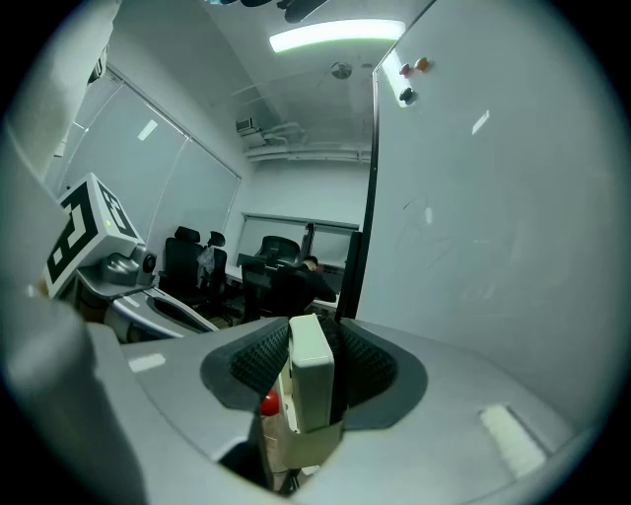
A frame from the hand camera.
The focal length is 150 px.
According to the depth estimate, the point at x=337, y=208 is 2.1 m from the camera.
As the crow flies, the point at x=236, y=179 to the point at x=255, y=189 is 0.4 m.
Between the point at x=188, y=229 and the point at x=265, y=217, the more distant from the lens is the point at x=265, y=217.
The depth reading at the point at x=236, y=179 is 2.3 m.
